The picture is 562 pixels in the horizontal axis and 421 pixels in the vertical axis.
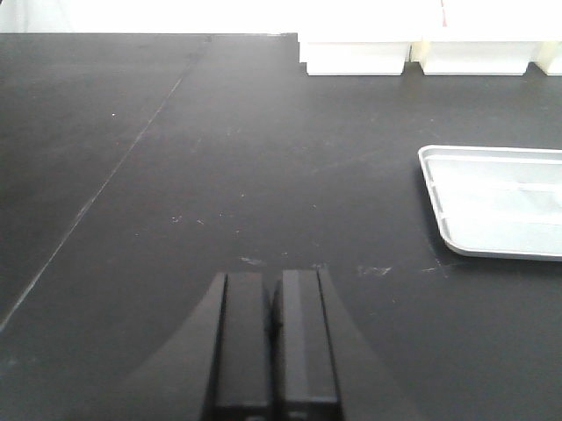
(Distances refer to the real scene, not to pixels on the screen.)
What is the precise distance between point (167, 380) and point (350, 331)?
37mm

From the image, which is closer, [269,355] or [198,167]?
[269,355]

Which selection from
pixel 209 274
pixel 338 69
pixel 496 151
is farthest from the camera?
pixel 338 69

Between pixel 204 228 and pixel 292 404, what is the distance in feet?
0.945

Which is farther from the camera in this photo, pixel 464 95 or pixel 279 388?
pixel 464 95

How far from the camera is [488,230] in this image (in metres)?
0.336

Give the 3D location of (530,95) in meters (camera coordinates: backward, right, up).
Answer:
(-0.541, 0.320, 0.121)

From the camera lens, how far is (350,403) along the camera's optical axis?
2.62 inches

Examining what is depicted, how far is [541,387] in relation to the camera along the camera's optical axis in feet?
0.773

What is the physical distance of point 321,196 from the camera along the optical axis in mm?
384

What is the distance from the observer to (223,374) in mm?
78

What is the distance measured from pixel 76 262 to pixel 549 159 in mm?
425

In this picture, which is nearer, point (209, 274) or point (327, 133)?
point (209, 274)

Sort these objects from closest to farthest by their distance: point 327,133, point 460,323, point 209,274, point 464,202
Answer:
point 460,323
point 209,274
point 464,202
point 327,133

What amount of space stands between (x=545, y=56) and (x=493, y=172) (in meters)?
0.298

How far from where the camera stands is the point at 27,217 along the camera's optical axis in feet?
1.220

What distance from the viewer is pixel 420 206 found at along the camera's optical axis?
36.7 centimetres

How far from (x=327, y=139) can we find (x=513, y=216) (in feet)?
0.637

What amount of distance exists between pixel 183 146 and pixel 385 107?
24.8 centimetres

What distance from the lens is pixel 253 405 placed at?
71mm

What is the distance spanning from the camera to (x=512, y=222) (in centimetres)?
34.3

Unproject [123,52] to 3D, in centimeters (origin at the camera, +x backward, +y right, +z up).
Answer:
(-74.7, -25.6, 24.2)

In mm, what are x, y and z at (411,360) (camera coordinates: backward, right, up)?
(-252, 80, -98)
